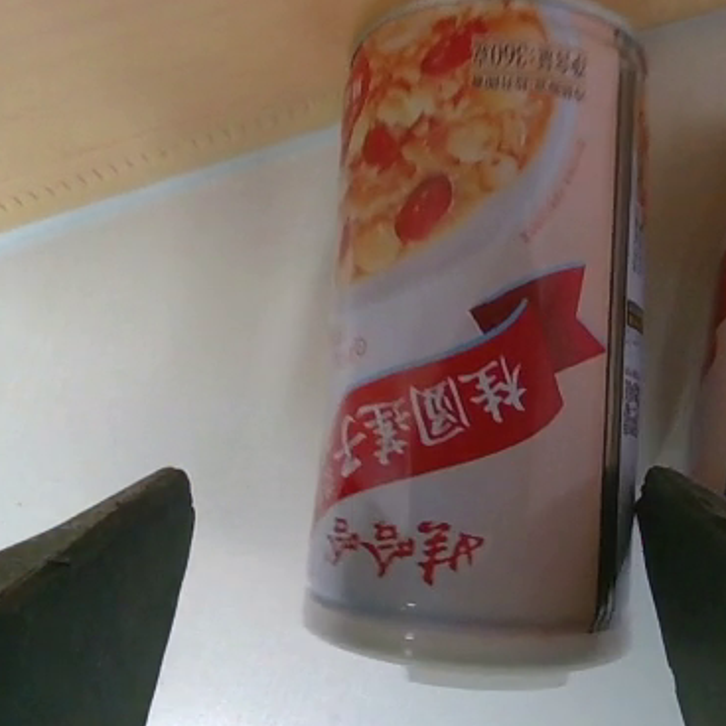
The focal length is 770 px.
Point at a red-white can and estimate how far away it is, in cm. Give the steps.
Pixel: (466, 320)
Edges: (336, 312), (641, 335)
Apparent size = √((641 - 336)² + (335 - 312)²) = 306 px
Physical size ≈ 5.7 cm
Distance from the camera = focal length × physical size / apparent size = 770 × 5.7 / 306 = 14.3 cm
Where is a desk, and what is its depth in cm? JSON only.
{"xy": [22, 83], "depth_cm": 14.1}
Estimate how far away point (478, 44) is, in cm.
13.6
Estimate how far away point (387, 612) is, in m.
0.133
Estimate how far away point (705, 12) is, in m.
0.196
